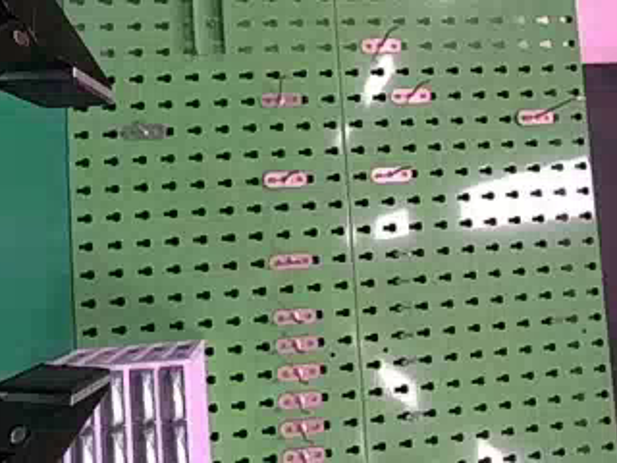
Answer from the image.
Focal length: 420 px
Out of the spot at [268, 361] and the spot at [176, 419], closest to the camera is the spot at [176, 419].
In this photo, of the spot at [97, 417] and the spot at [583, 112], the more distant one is the spot at [583, 112].
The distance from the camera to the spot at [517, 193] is 82 centimetres.
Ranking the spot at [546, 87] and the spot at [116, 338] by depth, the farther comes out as the spot at [546, 87].
